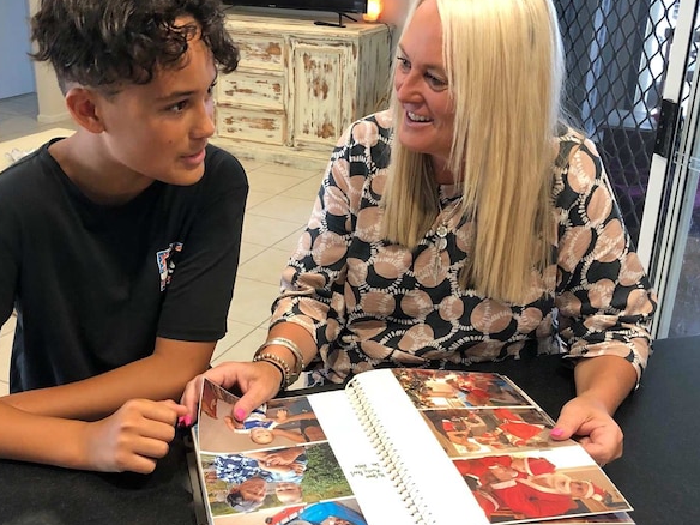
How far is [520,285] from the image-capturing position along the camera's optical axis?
1103 millimetres

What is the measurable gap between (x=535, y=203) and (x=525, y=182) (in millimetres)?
35

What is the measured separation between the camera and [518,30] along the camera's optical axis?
1019mm

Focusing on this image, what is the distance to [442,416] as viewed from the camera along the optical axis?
0.84 metres

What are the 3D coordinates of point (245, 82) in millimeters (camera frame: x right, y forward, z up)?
(-651, 4774, 1116)

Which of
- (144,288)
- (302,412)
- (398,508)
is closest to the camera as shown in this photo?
(398,508)

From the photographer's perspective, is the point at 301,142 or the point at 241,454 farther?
the point at 301,142

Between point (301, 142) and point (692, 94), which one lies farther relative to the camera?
point (301, 142)

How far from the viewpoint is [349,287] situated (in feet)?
3.88

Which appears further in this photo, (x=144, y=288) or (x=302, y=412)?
(x=144, y=288)

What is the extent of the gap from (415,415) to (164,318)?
1.25 feet

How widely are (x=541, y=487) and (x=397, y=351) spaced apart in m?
0.45

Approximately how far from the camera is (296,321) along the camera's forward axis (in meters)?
1.12

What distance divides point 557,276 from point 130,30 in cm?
68

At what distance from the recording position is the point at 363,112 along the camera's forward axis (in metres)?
4.65

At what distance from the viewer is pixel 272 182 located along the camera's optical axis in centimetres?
442

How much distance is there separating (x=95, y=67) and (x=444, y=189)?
1.74 ft

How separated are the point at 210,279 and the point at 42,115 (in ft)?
16.5

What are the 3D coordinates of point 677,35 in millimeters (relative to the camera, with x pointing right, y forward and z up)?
(811, 1974, 563)

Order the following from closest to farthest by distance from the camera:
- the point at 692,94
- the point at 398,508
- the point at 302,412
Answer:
the point at 398,508
the point at 302,412
the point at 692,94

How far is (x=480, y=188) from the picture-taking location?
107cm

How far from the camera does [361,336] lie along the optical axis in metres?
1.19

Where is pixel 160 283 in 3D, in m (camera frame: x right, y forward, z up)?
(-0.26, 1.04, -0.03)
